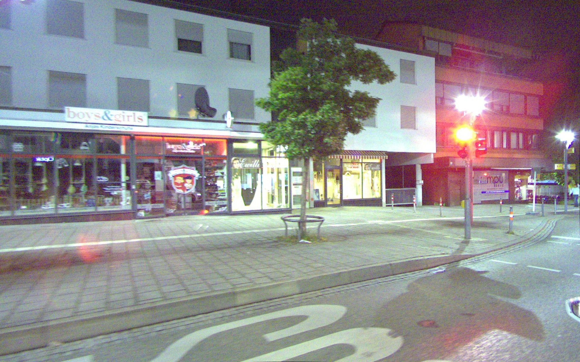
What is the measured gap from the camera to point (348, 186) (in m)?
19.3

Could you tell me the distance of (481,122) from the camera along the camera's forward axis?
943 inches

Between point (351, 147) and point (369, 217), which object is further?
point (351, 147)

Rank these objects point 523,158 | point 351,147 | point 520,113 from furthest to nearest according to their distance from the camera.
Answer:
1. point 520,113
2. point 523,158
3. point 351,147

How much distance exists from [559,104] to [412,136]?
20067 mm

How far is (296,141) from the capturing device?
7.16m

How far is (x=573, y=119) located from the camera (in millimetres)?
26862

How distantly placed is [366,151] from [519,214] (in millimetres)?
8956

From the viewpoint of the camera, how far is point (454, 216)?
1438 cm

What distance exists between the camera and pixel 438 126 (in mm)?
22867

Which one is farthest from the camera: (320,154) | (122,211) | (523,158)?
(523,158)

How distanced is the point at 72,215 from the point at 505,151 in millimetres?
29922

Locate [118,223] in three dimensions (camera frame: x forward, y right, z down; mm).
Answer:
(9409, -5501, 1228)

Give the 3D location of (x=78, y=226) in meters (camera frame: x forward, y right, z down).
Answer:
(8.79, -6.31, 1.23)

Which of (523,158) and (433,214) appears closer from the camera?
(433,214)

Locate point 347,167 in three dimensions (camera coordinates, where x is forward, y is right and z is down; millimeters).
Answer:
(18444, 3410, -907)

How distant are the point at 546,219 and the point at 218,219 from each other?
15.2m

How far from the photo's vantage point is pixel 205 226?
9.25 m

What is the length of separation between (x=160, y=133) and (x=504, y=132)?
97.9 feet

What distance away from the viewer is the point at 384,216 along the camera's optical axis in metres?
13.2

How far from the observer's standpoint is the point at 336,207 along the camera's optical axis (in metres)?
16.5

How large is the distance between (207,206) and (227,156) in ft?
8.54

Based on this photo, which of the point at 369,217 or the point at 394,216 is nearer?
the point at 369,217
